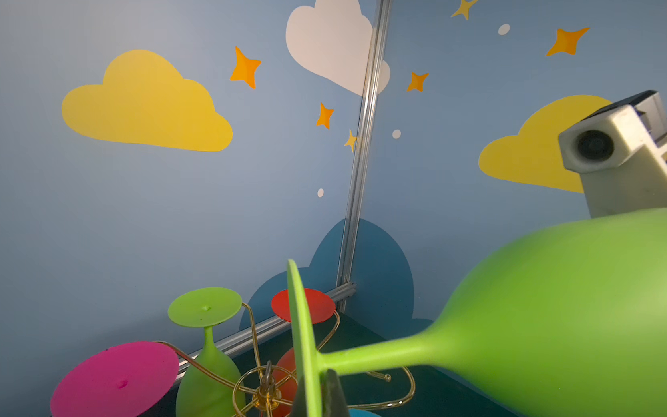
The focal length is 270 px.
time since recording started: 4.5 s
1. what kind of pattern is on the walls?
they have clouds, stars and small white dots on a blue background.
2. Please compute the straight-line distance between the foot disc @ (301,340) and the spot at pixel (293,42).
645 millimetres
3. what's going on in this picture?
a green plastic wine glass is held sideways close to the camera, with more colorful upside-down glasses on a gold wire rack behind it and cloud-and-star decorated walls around.
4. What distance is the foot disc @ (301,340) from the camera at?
About 89 millimetres from the camera.
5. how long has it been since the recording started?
4.5 seconds
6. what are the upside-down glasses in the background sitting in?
they're in a gold-colored wire rack.
